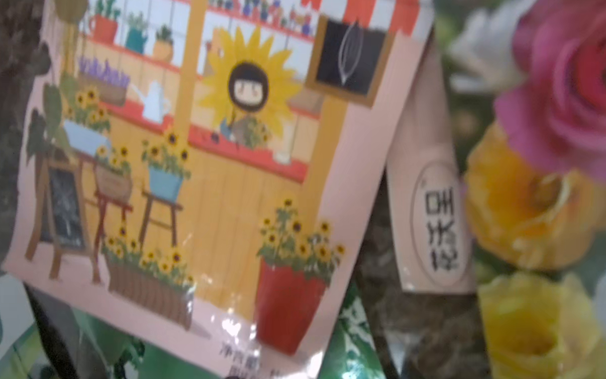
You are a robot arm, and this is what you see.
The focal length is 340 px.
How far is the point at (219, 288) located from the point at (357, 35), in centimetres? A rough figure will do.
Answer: Best guess: 8 centimetres.
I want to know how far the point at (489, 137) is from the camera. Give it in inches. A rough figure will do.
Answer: I'd estimate 3 inches.
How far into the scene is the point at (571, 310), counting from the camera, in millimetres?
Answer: It's 68 millimetres away.
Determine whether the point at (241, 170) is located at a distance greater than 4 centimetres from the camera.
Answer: yes
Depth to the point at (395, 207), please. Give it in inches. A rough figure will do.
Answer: Around 3 inches.
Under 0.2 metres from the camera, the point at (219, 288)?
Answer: yes
